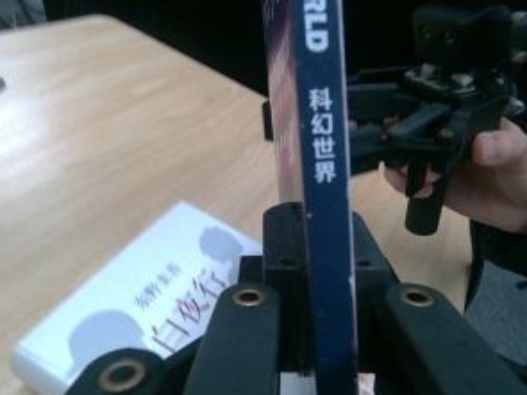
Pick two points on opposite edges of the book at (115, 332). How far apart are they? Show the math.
True size ≈ 15.1 cm
Opposite edges: (44, 394), (234, 229)
Size in pixels = sqrt((234 - 44)^2 + (394 - 229)^2) = 252 px
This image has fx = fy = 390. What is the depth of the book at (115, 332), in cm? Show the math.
Distance = focal length * true size / size in pixels = 390 * 15.1 / 252 = 23.4 cm
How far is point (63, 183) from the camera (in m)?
0.324
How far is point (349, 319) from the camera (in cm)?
6.7
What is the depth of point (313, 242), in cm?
6.5
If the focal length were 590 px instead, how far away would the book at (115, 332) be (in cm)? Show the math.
Distance = focal length * true size / size in pixels = 590 * 15.1 / 252 = 35.4 cm
